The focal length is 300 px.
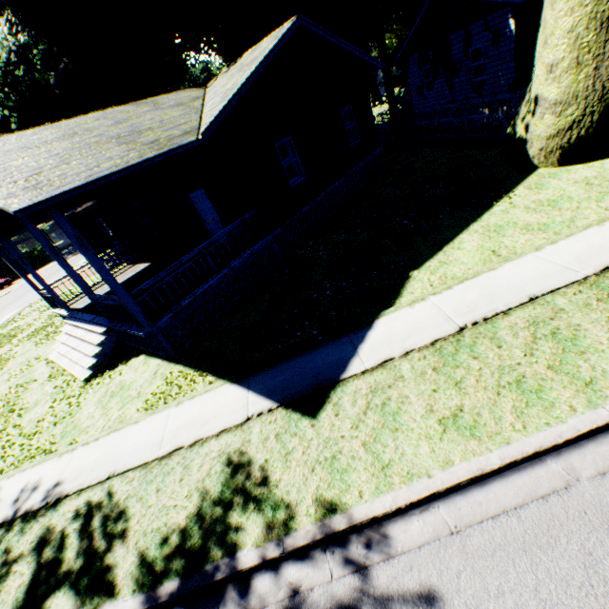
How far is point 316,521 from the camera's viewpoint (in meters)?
3.60

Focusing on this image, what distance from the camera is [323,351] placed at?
19.9 ft

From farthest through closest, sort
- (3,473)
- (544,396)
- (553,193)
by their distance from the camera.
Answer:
1. (553,193)
2. (3,473)
3. (544,396)

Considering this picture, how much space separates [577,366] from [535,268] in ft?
8.03

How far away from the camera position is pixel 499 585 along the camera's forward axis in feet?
8.94

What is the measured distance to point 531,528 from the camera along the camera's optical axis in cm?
295

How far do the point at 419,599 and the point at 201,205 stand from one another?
12.0 meters

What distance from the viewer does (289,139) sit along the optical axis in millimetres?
11219

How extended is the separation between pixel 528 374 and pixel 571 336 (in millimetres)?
934

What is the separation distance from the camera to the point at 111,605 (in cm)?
369

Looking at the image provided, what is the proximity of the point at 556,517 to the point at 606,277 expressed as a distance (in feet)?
13.1

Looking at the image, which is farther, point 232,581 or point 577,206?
point 577,206

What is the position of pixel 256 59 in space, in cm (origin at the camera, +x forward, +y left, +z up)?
(994, 157, 800)

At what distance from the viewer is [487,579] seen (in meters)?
2.78

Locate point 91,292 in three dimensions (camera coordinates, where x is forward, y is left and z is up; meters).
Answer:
(8.81, 6.15, 0.34)

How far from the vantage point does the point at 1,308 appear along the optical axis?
92.1 ft

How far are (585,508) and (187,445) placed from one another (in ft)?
17.6

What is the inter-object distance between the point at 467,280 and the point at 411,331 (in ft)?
5.80

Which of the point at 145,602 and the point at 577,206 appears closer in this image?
the point at 145,602

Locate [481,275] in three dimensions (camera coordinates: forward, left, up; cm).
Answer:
(614, -356, 59)

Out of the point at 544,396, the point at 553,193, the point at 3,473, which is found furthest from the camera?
the point at 553,193

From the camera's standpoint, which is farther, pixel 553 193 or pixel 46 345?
pixel 46 345

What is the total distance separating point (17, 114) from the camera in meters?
18.8
